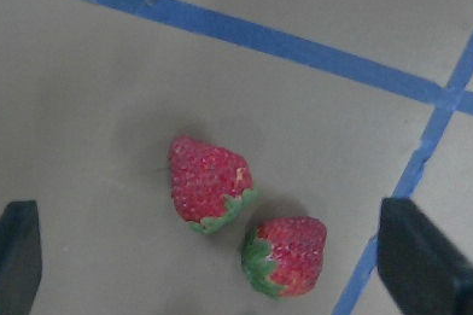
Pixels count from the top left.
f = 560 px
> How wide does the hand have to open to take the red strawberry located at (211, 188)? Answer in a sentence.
The span of the red strawberry located at (211, 188) from edge to edge is 4 centimetres.
